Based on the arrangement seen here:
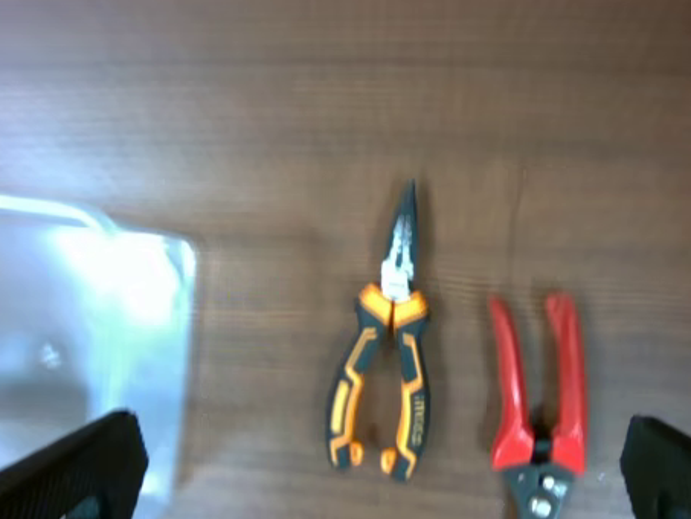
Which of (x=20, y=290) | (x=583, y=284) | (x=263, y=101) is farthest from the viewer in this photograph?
(x=20, y=290)

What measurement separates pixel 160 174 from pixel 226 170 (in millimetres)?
40

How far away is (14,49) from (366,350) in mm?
283

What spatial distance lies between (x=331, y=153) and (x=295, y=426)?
0.162 metres

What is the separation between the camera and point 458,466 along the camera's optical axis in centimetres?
28.1

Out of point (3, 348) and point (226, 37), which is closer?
point (226, 37)

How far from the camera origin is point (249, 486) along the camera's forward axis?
29.9 centimetres

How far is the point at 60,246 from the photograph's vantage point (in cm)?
31.4

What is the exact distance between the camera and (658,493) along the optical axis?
0.079 metres

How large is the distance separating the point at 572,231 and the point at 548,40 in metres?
0.110

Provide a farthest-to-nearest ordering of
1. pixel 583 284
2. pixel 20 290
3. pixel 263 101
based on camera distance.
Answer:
1. pixel 20 290
2. pixel 263 101
3. pixel 583 284

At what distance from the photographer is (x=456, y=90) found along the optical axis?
0.279 m

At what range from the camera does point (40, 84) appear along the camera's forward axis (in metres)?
0.315

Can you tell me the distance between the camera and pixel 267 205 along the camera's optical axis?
29.6cm

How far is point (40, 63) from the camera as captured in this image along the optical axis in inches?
12.41

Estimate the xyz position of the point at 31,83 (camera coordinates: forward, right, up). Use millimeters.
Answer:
(316, -192, 108)

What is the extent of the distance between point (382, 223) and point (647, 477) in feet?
0.702

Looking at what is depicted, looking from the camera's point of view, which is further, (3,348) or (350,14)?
(3,348)

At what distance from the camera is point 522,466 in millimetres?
264

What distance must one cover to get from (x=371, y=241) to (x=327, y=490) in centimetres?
14.9

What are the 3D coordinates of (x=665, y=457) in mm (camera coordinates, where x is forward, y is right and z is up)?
(77, 53, -33)

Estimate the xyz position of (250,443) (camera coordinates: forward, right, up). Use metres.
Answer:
(0.299, -0.055, -0.109)

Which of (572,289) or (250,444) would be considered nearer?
(572,289)
